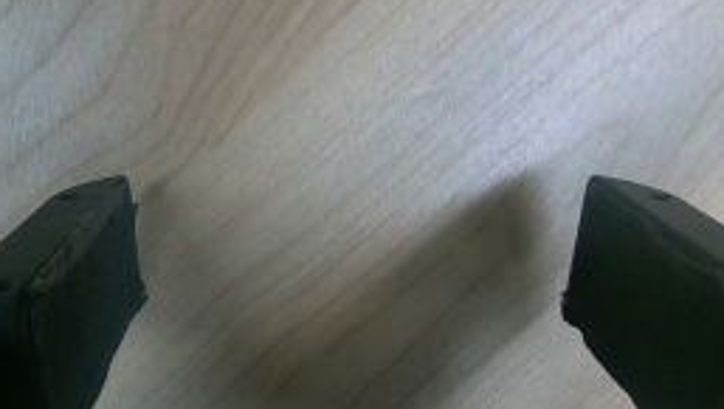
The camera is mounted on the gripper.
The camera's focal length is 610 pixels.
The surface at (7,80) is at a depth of 3.9 in.
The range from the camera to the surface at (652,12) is 4.5 in.
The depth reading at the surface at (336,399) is 4.4 in.
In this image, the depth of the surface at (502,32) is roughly 4.4 in.
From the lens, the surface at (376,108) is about 4.3 in away.
